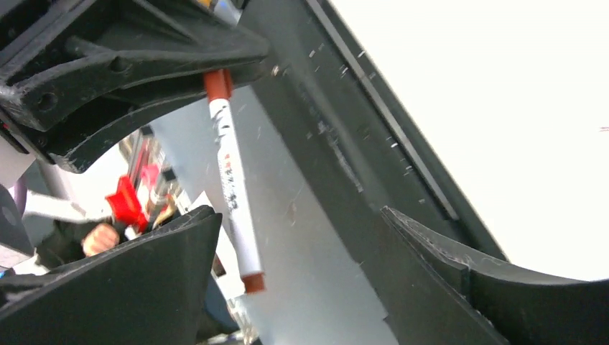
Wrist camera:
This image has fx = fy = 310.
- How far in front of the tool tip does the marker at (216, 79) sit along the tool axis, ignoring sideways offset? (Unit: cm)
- 6.7 cm along the approach axis.
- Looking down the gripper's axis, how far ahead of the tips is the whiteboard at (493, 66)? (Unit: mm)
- About 113 mm.
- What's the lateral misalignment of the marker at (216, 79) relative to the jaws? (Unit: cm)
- Roughly 4.4 cm left.
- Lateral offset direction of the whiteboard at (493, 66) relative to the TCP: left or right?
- For the whiteboard at (493, 66), it's right.
